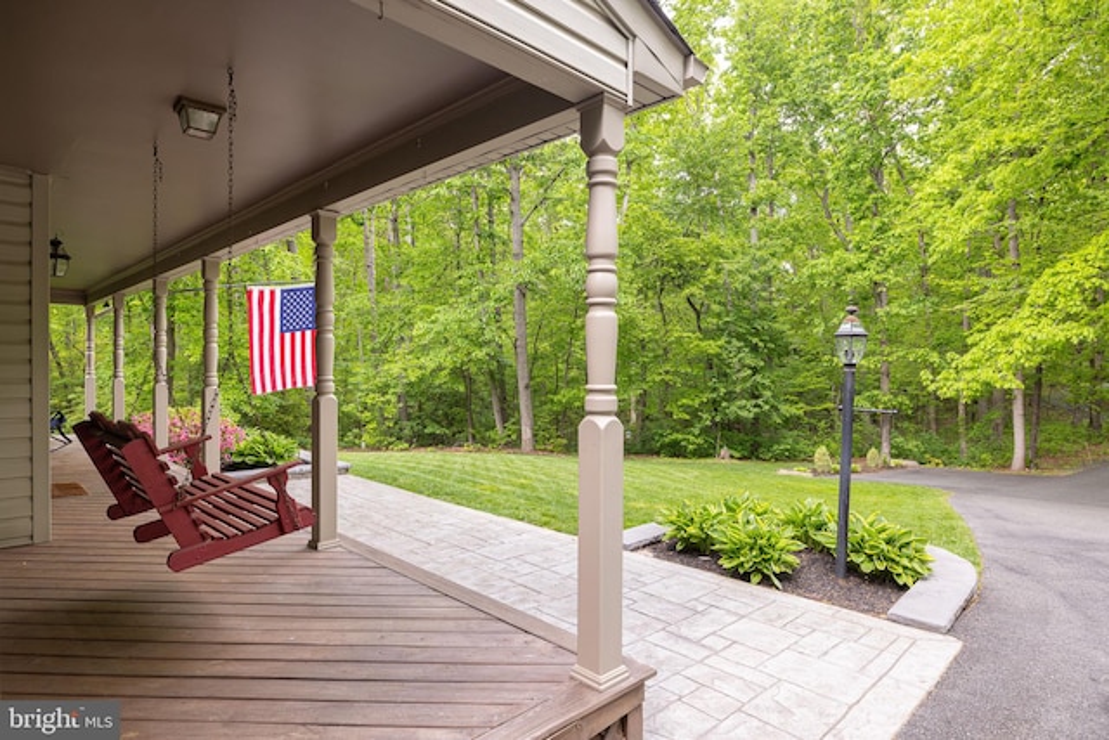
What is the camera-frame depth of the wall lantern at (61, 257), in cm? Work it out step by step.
Edge pixels: (58, 236), (60, 277)
Real span across the view ~ 41.1 cm
Apparent span = sqrt((60 - 58)**2 + (277 - 236)**2) = 41 px
Focal length ~ 570 px
Distance = focal length * real span / apparent span = 570 * 41.1 / 41 = 571.4 cm
